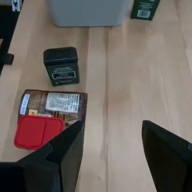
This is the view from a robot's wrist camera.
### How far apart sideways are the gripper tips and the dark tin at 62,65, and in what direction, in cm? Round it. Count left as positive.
7

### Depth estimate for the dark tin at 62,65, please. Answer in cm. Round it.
30

